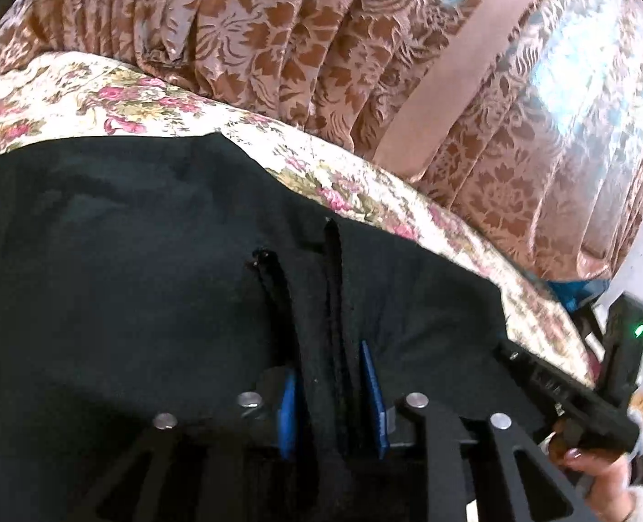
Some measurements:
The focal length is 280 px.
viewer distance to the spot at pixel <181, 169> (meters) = 0.148
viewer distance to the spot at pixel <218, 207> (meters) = 0.148
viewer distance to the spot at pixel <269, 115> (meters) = 0.479
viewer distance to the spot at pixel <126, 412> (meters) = 0.067
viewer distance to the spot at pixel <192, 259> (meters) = 0.119
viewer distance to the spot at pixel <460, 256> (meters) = 0.437
